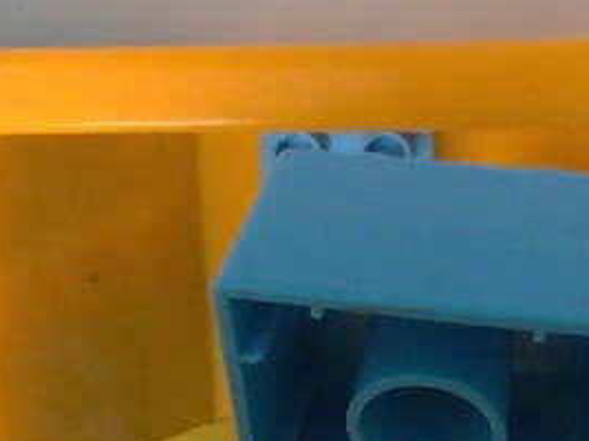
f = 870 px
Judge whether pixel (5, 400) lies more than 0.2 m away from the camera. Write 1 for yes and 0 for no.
0

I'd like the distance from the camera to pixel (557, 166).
The depth is 0.166 m.

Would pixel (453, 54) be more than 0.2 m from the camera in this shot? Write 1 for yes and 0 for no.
0

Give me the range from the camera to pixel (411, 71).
About 0.096 m.

